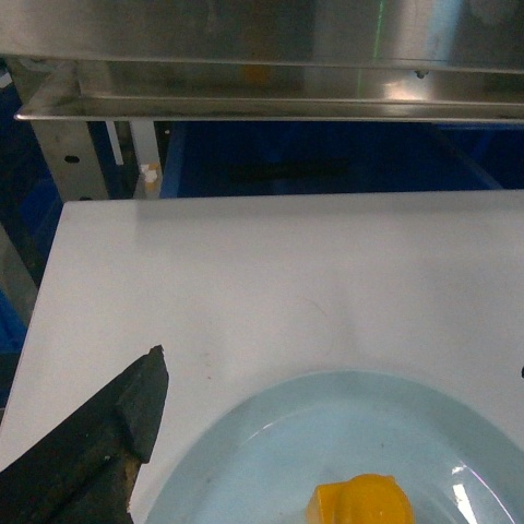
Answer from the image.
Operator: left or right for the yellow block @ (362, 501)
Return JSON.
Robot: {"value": "right"}
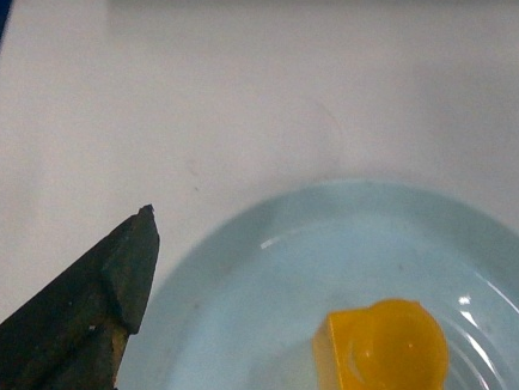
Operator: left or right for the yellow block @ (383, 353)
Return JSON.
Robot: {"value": "right"}
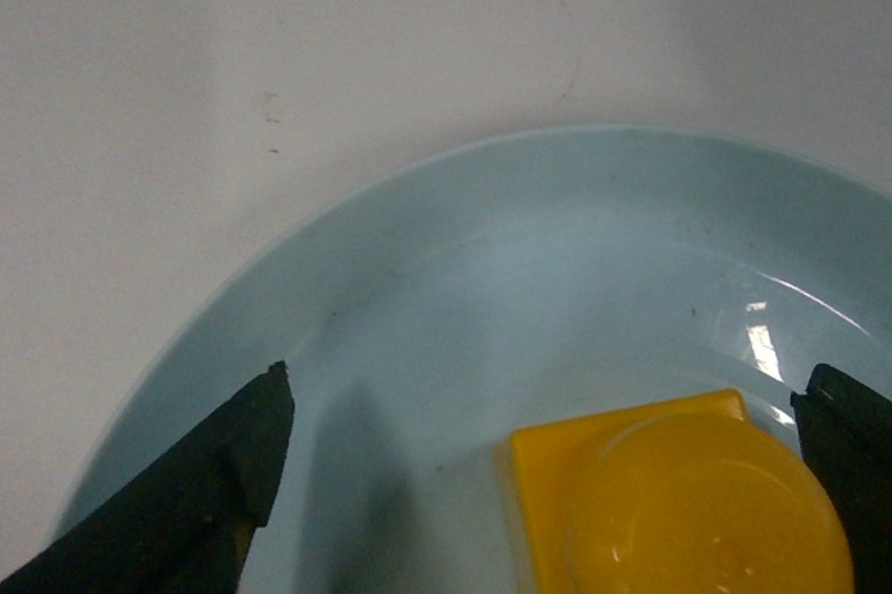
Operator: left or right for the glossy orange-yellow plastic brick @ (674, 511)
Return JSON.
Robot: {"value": "right"}
